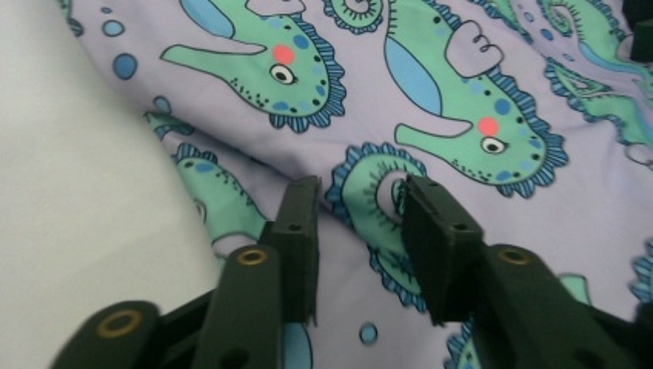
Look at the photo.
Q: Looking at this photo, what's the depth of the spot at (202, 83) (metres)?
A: 0.091 metres
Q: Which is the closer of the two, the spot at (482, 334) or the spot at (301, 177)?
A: the spot at (482, 334)
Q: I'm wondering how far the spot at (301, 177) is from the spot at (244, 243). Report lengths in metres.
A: 0.024 metres
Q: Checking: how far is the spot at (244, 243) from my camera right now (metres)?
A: 0.086 metres
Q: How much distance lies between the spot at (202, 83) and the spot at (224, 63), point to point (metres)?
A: 0.009 metres
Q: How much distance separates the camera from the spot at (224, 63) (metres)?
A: 0.094 metres
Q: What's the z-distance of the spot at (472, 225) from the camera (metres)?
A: 0.069 metres
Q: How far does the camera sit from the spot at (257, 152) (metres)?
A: 0.093 metres
